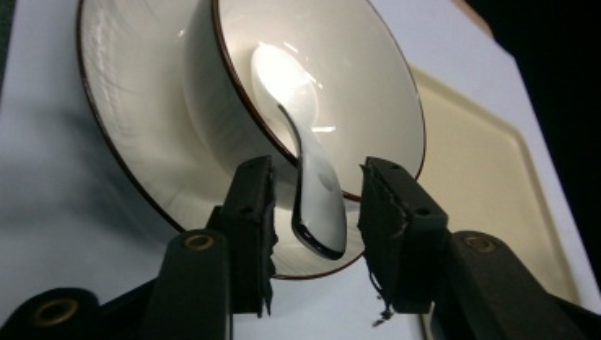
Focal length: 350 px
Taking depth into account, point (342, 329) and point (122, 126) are 15 centimeters apart.
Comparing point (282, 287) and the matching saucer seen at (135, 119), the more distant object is point (282, 287).
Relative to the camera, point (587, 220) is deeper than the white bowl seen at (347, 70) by 66 centimeters.
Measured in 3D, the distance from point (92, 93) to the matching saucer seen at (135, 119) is 3 centimeters.
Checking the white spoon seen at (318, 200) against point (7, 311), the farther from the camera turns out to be point (7, 311).
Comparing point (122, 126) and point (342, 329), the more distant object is point (342, 329).
